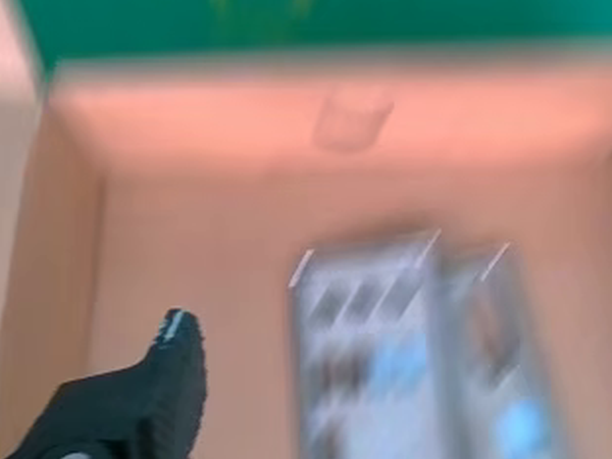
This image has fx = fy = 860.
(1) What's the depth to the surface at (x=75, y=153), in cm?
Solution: I'd estimate 26.6cm.
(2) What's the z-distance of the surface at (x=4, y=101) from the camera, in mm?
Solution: Around 243mm.
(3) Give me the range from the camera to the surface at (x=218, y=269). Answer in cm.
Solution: Close to 27.3cm.
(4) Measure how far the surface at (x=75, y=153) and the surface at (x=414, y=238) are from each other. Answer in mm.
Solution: That's roughly 106mm.
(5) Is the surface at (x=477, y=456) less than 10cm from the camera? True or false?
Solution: false
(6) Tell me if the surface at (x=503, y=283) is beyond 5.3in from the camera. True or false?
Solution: true
